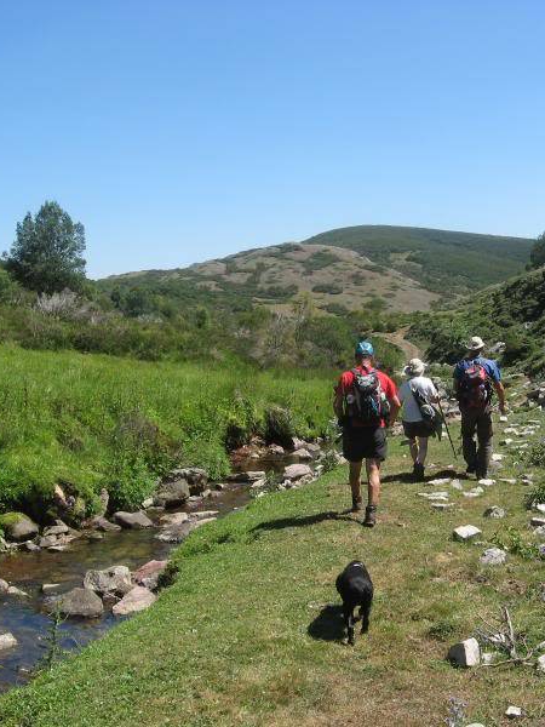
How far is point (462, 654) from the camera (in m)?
5.79
